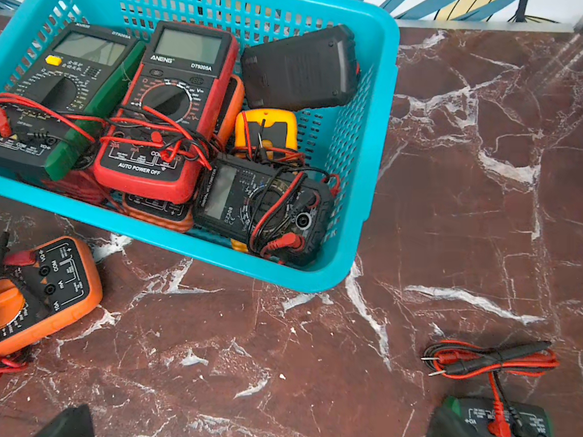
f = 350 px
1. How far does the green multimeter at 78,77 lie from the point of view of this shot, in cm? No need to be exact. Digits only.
32
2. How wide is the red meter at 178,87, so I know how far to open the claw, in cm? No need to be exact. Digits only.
9
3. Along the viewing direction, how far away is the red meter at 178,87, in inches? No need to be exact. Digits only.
13
